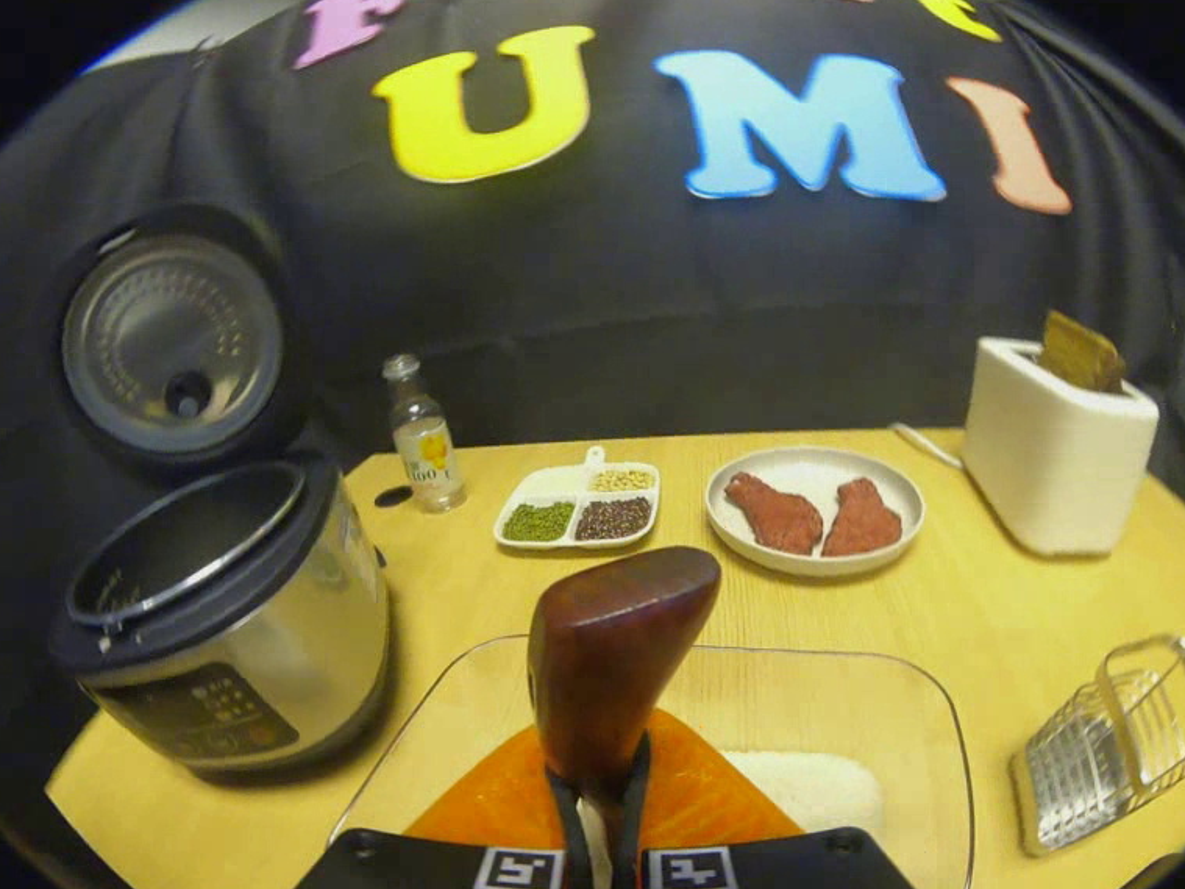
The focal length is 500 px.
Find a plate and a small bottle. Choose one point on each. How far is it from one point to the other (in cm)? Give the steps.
Plate: at (555, 485), depth ~ 55.5 cm
Small bottle: at (422, 438), depth ~ 50.7 cm
Gap in the image plane ~ 15.0 cm
Depth gap = 55.5 - 50.7 = 4.8 cm
Distance = sqrt(gap in the image plane**2 + depth gap**2) = sqrt(15.0**2 + 4.8**2) = 15.7 cm
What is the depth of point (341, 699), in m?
0.231
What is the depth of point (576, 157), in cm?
50.5
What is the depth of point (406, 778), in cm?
23.6
